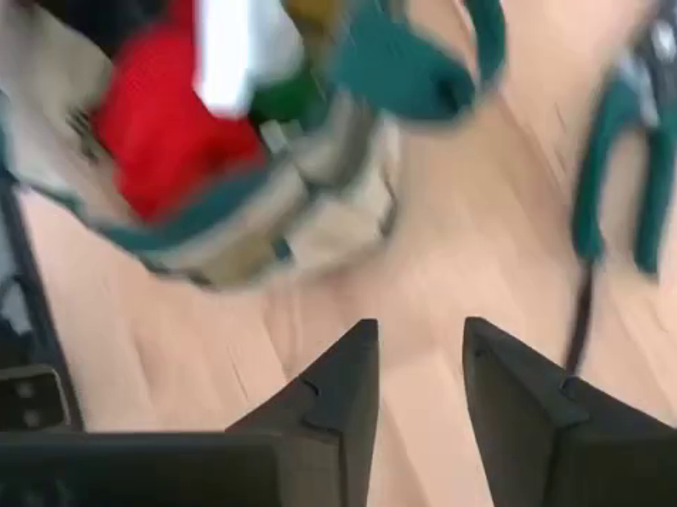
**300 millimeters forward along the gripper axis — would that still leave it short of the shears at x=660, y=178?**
No.

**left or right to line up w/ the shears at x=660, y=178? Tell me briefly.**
Going by the photo, right.

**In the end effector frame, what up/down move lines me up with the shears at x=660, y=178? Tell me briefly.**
It's 13 millimeters up.

